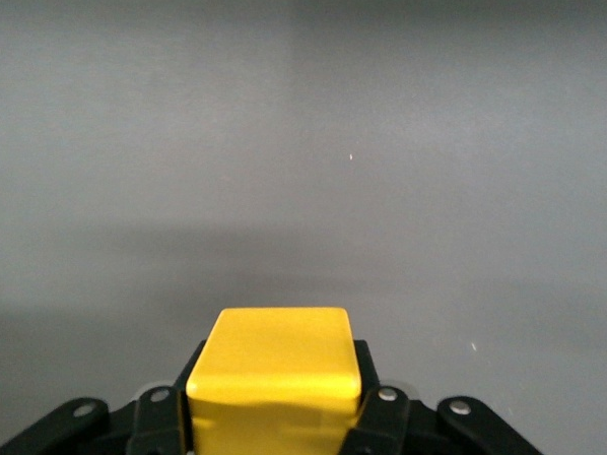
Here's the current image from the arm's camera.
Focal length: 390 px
**Question:** Locate the block and estimate the distance from the camera (m).
**Answer:** (274,367), 0.112 meters

